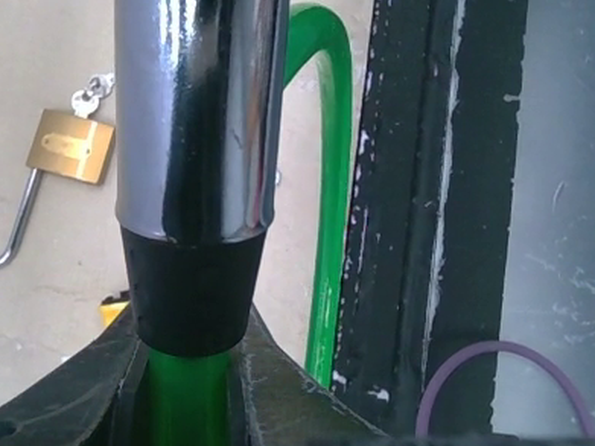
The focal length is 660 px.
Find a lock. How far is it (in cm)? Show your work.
Location: (72, 139)
Endpoints: (63, 175), (79, 116)
Size in pixels = √((79 − 63)² + (175 − 116)²) = 61 px
True size ≈ 4.5 cm
Distance from the camera = focal length × true size ÷ size in pixels = 660 × 4.5 ÷ 61 = 48.7 cm
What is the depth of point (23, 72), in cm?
50.3
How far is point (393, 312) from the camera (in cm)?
45.4
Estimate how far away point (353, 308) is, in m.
0.457
